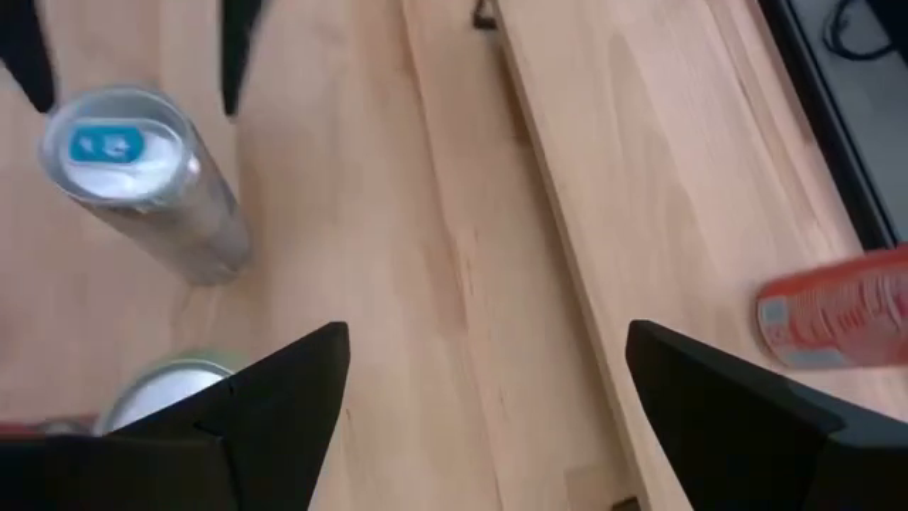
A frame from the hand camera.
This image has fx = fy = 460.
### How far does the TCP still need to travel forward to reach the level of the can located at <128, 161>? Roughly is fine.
8 cm.

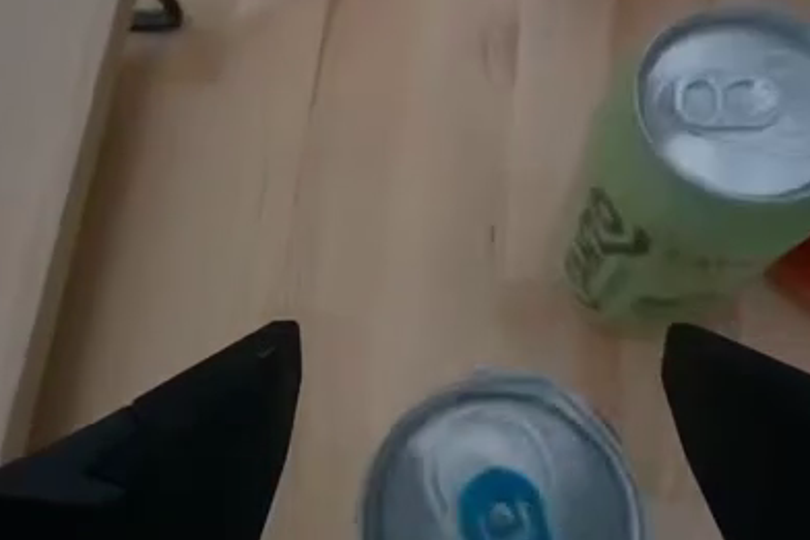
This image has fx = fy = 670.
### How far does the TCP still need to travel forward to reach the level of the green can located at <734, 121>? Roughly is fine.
6 cm.

